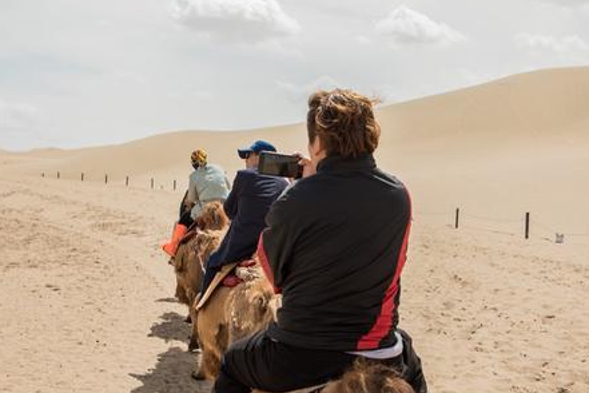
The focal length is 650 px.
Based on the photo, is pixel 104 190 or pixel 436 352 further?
pixel 104 190

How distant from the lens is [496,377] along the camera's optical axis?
847 cm

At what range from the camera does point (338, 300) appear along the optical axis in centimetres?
278

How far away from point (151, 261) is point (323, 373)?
13.5 metres

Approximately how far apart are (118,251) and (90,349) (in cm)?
802

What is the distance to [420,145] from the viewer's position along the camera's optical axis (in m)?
62.7

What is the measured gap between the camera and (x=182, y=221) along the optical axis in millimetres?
9508

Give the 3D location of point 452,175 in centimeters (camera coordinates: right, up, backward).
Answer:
(1013, 131, -4275)

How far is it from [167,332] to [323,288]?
307 inches

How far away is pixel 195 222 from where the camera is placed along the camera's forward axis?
852 cm

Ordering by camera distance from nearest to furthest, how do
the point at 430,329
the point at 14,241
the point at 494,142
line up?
the point at 430,329
the point at 14,241
the point at 494,142

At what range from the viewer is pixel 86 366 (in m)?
8.30

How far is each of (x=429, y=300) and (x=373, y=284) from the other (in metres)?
10.2

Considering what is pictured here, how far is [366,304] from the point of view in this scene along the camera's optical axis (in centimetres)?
281

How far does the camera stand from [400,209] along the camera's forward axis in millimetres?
2839

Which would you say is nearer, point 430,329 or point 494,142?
point 430,329

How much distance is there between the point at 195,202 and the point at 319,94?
21.4 feet

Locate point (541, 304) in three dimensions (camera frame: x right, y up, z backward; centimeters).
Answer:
(444, -195, -1193)

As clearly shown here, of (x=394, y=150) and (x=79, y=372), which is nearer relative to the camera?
(x=79, y=372)

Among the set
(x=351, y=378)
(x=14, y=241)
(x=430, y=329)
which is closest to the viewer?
(x=351, y=378)

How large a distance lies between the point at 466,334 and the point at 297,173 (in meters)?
7.17

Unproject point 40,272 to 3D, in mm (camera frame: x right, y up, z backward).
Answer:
(-5669, -1680, -14116)

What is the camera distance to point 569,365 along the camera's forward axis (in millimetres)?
8838
